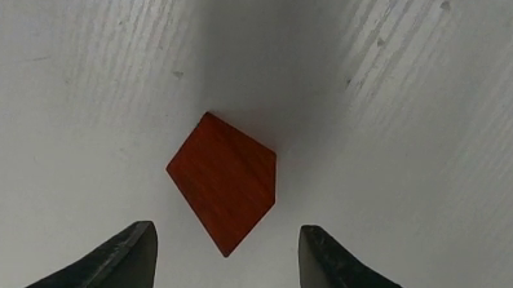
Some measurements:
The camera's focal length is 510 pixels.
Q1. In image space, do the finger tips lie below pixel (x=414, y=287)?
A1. No.

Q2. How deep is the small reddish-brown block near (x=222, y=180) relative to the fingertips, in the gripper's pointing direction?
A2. 1.9 centimeters.

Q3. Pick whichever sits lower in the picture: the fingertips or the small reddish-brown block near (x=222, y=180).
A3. The fingertips.

